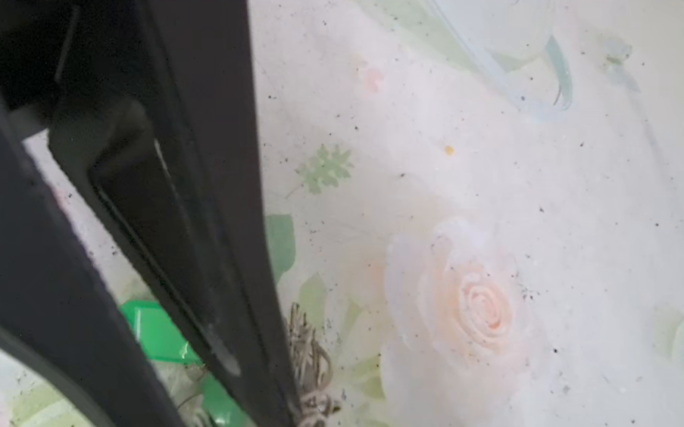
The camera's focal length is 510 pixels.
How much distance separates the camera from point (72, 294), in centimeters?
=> 5.7
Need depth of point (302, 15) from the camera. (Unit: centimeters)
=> 29.8
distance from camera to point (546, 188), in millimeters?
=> 349
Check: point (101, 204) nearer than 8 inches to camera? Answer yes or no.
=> yes
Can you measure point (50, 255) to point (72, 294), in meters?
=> 0.005
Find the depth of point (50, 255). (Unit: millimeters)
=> 55
